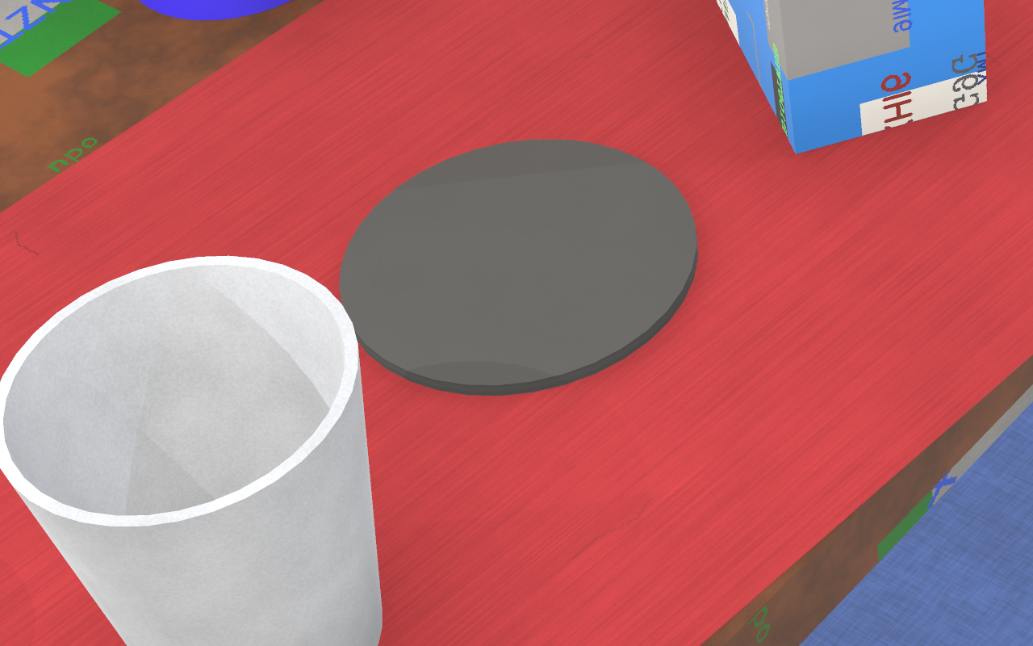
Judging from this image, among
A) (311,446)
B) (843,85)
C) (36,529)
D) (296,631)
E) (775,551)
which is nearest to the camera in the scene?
(311,446)

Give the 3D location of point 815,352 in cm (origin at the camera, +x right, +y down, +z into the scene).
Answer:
(7.7, 0.8, 61.9)

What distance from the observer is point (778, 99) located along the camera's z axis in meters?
0.679

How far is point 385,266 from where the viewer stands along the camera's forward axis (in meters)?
0.665

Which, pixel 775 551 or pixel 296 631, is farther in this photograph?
pixel 775 551

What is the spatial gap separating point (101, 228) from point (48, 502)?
0.214 m

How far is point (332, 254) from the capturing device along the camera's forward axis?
0.678 metres

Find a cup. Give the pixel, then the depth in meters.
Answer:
[194, 430], 0.574 meters

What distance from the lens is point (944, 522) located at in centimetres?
165.8

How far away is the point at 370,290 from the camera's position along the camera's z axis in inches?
25.94

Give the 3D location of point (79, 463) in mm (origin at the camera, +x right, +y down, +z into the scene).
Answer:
(-101, 33, 553)

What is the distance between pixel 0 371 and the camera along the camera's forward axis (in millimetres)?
665

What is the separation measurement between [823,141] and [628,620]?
0.572ft

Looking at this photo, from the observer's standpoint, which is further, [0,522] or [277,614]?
[0,522]

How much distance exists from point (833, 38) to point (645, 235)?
74mm

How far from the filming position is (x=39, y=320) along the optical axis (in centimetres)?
67.9

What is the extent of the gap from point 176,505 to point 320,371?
0.194 feet

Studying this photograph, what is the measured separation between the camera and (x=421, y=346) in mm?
639
